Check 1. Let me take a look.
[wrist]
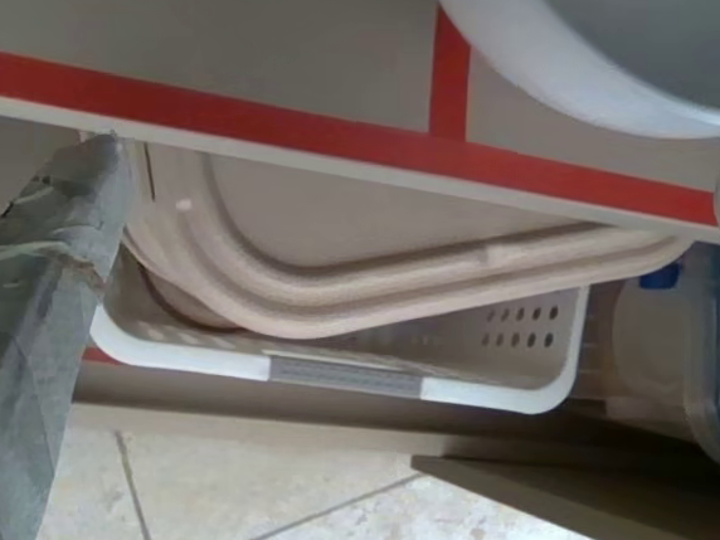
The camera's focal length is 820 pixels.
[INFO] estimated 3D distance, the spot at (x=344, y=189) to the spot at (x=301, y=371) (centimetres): 14
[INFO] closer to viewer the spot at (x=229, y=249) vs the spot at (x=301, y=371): spot at (x=229, y=249)
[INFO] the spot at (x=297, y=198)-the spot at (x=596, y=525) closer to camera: spot at (x=297, y=198)
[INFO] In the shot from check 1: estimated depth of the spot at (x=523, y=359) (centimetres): 45
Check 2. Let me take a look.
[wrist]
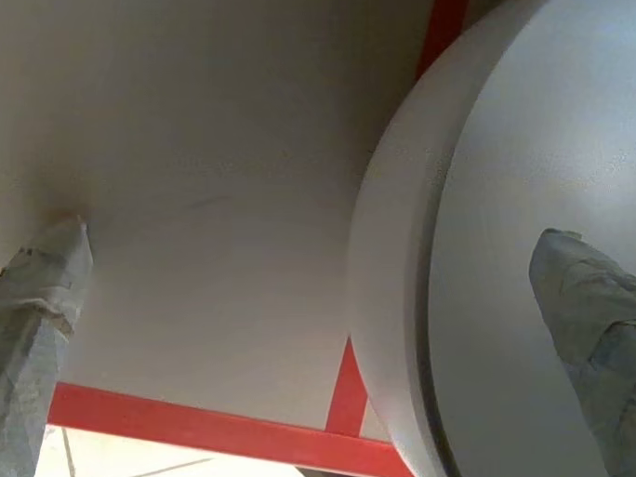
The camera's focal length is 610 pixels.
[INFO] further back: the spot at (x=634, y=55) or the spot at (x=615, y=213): spot at (x=615, y=213)
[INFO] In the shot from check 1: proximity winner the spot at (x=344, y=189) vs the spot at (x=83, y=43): spot at (x=83, y=43)
